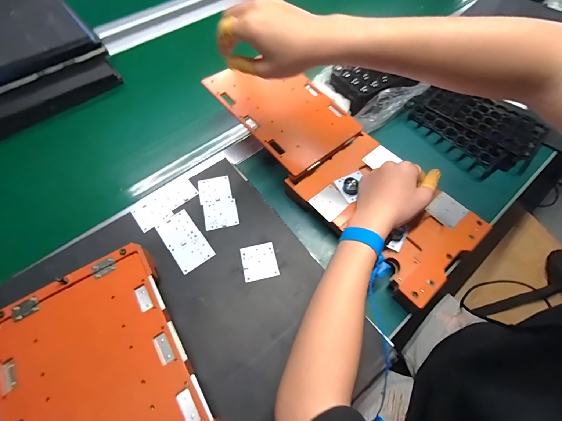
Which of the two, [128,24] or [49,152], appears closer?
[49,152]

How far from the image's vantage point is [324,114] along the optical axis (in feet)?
1.517

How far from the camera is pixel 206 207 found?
40.7 centimetres

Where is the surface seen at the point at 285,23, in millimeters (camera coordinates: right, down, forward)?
(4, -194, 285)

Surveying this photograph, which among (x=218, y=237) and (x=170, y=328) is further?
(x=218, y=237)

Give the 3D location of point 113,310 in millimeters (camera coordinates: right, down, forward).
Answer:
(-181, 108, 299)

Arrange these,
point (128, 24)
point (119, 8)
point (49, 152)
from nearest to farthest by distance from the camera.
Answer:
point (49, 152)
point (128, 24)
point (119, 8)

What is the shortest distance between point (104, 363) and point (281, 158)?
31.9 centimetres

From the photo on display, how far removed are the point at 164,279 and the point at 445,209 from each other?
0.402 meters

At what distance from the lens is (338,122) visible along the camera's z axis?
45.7 cm

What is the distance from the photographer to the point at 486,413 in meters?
0.278

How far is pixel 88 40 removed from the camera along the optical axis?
1.757ft

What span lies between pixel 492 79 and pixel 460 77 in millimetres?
28

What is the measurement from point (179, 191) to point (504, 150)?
1.742 feet

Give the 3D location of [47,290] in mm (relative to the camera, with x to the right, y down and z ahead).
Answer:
(-257, 89, 304)

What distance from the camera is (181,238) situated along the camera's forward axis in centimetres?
38.2

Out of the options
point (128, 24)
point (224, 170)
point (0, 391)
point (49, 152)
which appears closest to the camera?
point (0, 391)

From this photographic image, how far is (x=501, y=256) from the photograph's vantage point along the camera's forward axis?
777 millimetres

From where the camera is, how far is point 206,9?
2.403 ft

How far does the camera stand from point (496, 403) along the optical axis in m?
0.284

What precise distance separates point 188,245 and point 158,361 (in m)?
0.144

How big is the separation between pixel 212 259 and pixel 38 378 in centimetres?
20.0

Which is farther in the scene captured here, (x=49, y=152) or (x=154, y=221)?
(x=49, y=152)
